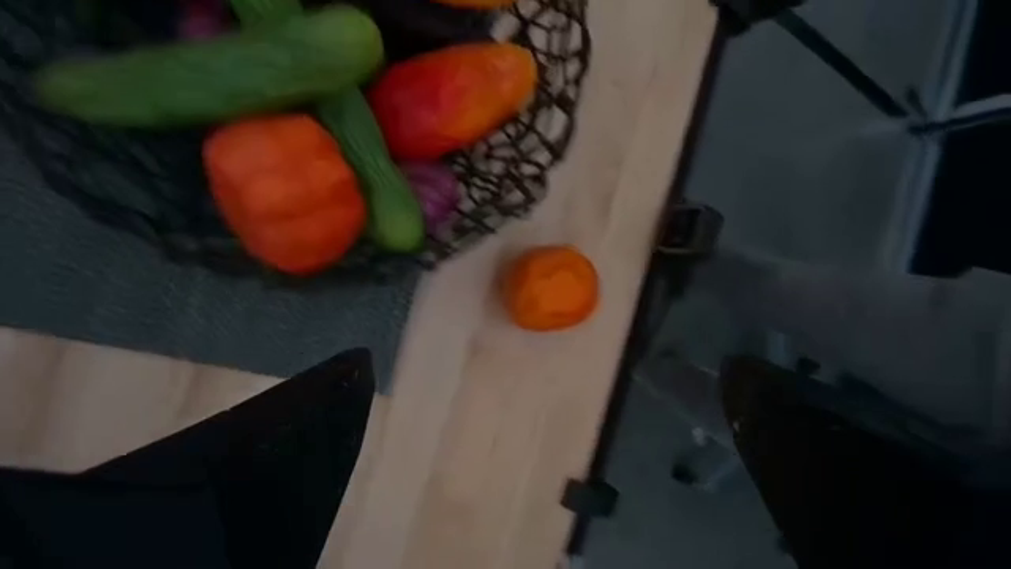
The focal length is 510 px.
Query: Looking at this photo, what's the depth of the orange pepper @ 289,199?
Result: About 220 mm.
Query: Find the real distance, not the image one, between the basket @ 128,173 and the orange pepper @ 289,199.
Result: About 140 mm.
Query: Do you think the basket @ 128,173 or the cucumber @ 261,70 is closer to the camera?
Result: The cucumber.
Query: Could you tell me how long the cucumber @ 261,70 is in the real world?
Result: About 158 mm.
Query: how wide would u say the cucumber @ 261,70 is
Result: About 33 mm.
